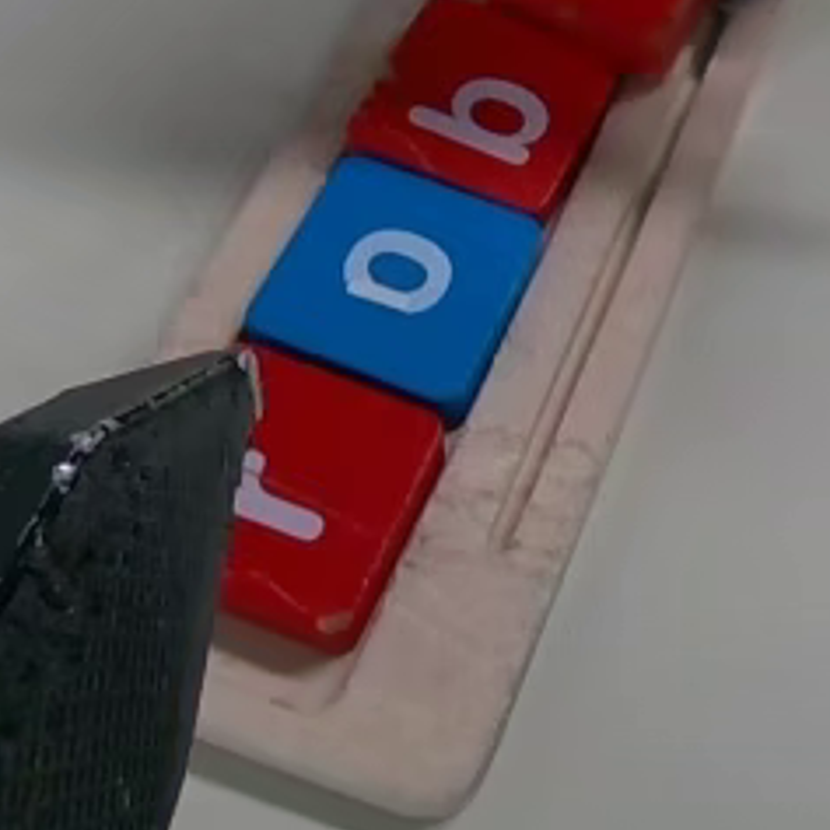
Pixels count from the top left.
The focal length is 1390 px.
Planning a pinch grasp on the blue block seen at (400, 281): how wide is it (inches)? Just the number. 1.2
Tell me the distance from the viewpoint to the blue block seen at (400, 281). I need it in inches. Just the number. 7.2
